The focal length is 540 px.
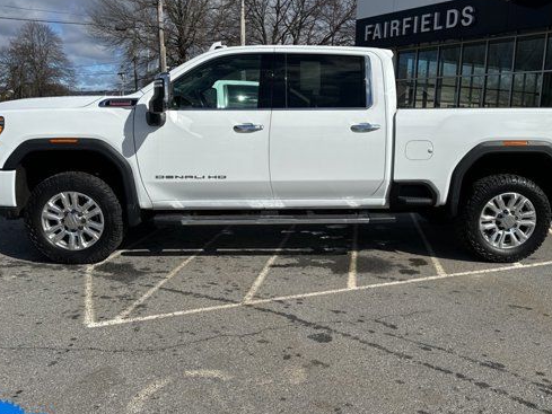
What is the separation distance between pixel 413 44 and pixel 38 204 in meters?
19.0

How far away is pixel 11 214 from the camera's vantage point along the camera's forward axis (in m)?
5.30

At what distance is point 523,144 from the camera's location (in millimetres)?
5053

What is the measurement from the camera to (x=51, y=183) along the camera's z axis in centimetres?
523

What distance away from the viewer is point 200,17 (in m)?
35.1

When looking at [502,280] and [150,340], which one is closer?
[150,340]

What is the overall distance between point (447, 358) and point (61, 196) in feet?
12.4

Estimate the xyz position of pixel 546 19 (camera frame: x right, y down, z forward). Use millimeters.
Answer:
(8072, -5588, 15544)

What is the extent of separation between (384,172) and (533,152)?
150 centimetres

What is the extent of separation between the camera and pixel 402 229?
7.04 meters

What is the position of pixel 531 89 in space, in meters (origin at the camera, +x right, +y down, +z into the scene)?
(8.45, -3.89, 17.31)

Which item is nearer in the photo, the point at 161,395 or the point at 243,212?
the point at 161,395

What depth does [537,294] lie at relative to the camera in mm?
4581

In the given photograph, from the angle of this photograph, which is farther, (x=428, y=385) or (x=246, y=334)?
(x=246, y=334)

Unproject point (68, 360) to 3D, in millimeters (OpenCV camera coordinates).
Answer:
(-1307, 969, 3492)

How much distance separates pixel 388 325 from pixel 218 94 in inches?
107

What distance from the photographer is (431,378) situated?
126 inches

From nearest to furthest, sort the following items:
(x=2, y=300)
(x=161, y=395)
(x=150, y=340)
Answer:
1. (x=161, y=395)
2. (x=150, y=340)
3. (x=2, y=300)

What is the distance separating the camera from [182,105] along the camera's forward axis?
202 inches

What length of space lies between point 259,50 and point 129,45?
111 feet

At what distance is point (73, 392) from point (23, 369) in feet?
1.57

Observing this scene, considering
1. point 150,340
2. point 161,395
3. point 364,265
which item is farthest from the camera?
point 364,265

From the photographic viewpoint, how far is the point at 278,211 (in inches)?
216
